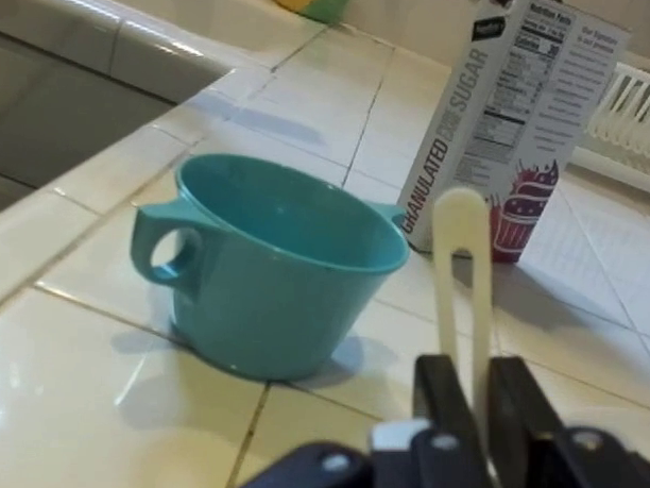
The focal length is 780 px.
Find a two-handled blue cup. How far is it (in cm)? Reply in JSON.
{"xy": [263, 209], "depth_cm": 34.6}
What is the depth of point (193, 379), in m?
0.293
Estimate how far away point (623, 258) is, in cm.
68.8
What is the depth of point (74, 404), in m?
0.256
